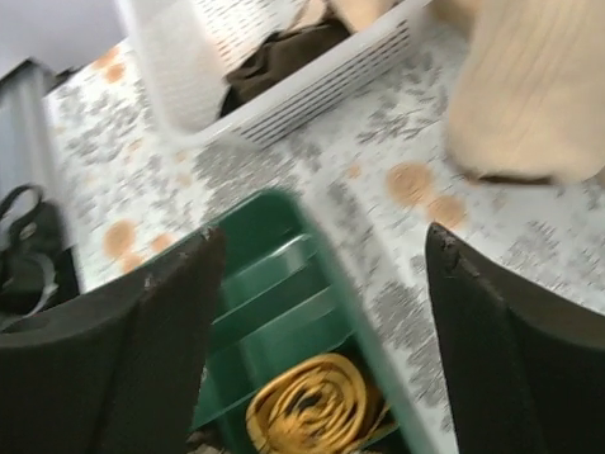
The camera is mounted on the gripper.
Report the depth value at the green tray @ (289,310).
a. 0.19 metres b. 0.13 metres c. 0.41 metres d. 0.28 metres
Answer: c
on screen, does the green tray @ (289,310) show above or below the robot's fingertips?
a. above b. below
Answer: b
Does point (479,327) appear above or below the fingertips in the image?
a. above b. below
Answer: b
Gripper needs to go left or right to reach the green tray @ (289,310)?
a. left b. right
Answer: a
